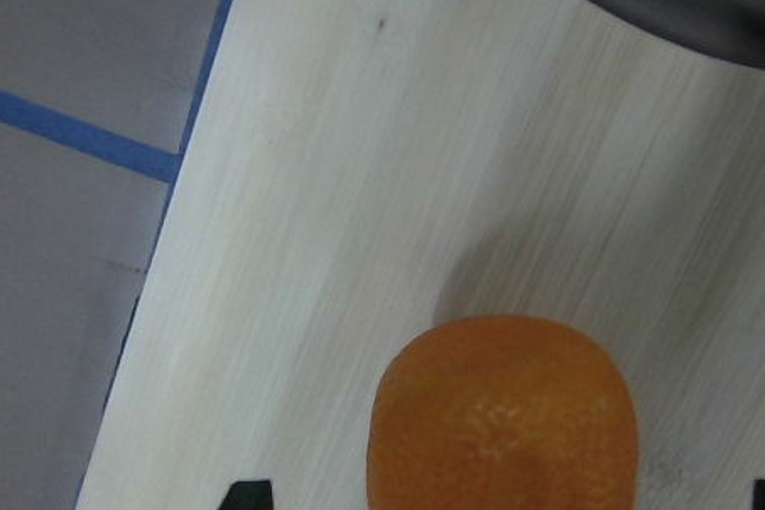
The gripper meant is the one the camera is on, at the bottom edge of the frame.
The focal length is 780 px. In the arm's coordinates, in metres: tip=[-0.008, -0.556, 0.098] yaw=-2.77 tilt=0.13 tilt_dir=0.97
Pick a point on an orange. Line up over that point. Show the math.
Orange: pixel (505, 461)
Going straight down, the gripper lands at: (509, 459)
Error right in the image ≈ 0.000 m
Error up in the image ≈ -0.001 m
Image right, in the arm's axes = (cos(yaw), sin(yaw)) = (cos(-2.77), sin(-2.77)) = (-0.932, -0.363)
Image up, in the arm's axes = (-sin(yaw), cos(yaw)) = (0.363, -0.932)
Move = error right * image right + error up * image up = 0.000 * (-0.932, -0.363) + (-0.001) * (0.363, -0.932) = (0.000, 0.001) m
New position = tip + move = (-0.008, -0.556) + (0.000, 0.001) = (-0.008, -0.555) m
Distance to move = sqrt(0.000^2 + 0.001^2) = 0.001 m
Lined up already (within 0.02 m)? 0.001 < 0.02, so yes
